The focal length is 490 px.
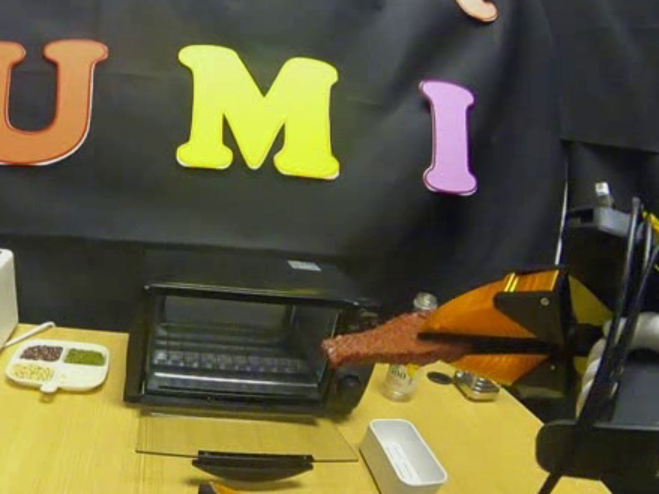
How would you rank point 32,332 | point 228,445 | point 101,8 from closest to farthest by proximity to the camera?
1. point 228,445
2. point 32,332
3. point 101,8

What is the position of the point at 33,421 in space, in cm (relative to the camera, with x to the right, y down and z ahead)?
(-34.2, 24.4, 46.0)

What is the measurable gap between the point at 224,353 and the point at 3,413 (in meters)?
0.346

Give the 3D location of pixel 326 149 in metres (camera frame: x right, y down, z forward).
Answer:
(0.006, -0.224, 0.988)

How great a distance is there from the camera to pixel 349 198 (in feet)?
3.325

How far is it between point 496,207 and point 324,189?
46.7 cm

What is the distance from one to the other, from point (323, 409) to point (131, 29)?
842 millimetres

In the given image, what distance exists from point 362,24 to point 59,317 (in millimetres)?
979

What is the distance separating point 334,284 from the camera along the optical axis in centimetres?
69.4

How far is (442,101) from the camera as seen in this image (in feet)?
3.498

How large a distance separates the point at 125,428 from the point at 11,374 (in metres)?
0.200

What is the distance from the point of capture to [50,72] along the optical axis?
75.0cm

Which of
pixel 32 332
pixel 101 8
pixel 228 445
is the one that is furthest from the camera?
pixel 101 8

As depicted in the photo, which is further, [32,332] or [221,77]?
[221,77]

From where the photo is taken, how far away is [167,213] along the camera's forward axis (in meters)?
0.872

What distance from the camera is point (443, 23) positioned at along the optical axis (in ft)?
3.422

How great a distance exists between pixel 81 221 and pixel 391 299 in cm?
68.1

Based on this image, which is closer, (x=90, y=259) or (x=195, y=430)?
(x=195, y=430)

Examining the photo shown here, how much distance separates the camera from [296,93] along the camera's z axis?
95.6 cm

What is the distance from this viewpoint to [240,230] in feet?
3.060

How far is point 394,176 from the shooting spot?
104.9 centimetres

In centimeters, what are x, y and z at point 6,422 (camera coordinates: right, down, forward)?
(-36.8, 24.3, 43.8)

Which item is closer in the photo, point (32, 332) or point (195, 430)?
point (195, 430)
